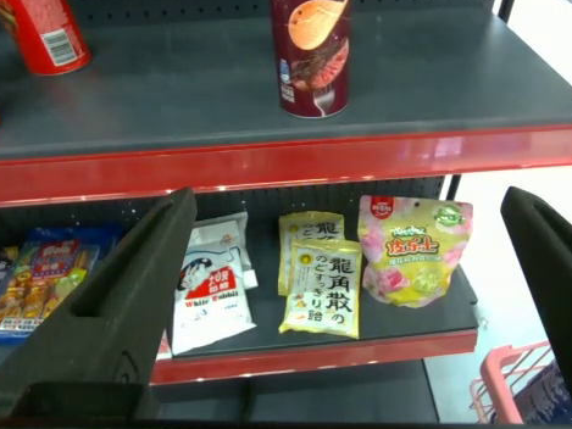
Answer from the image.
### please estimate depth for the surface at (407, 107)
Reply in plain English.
From the viewpoint of this photo, the surface at (407, 107) is 382 millimetres away.

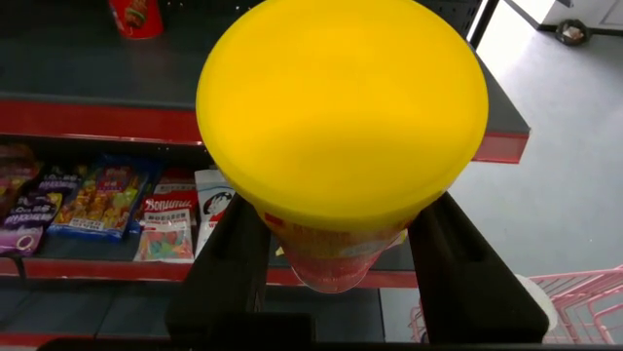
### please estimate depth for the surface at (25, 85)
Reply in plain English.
From the viewpoint of this photo, the surface at (25, 85) is 407 millimetres away.

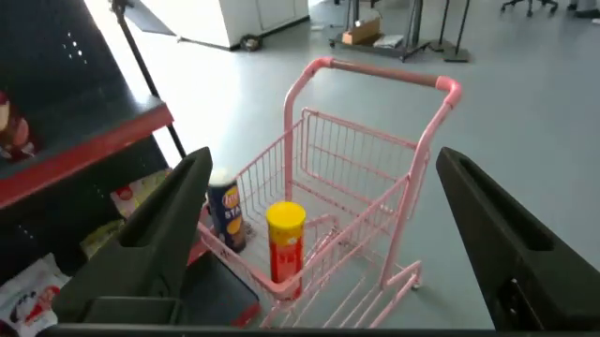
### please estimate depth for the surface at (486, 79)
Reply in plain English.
From the viewpoint of this photo, the surface at (486, 79) is 2520 millimetres away.

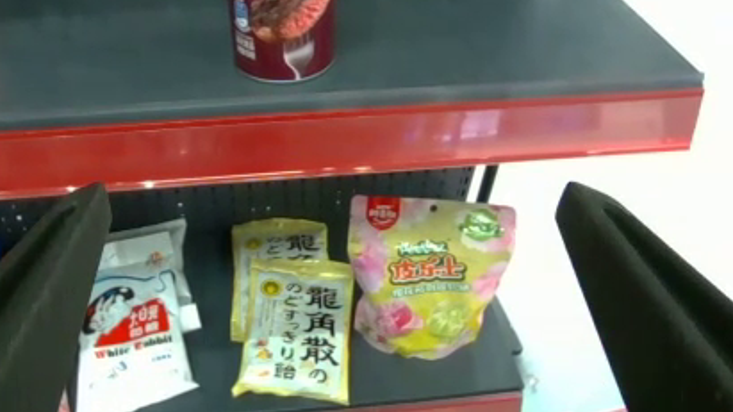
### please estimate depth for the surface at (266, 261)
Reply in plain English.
From the viewpoint of this photo, the surface at (266, 261) is 780 millimetres away.

